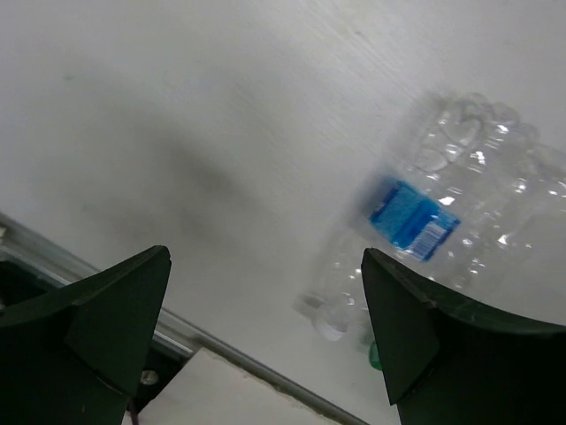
Point 462,266 is at a depth of 33.3 cm.
Point 46,271 sits deeper in the scene than point 23,135, by 4.5 cm.
Point 318,303 appears at a camera distance of 34.7 cm.
distance from point 23,135 to point 345,112 is roughly 25.8 cm
Seen from the camera, point 352,68 lies at a depth of 26.6 cm.
From the lens, point 127,239 is about 31.1 cm away.
Point 345,112 lies at roughly 27.8 cm from the camera.
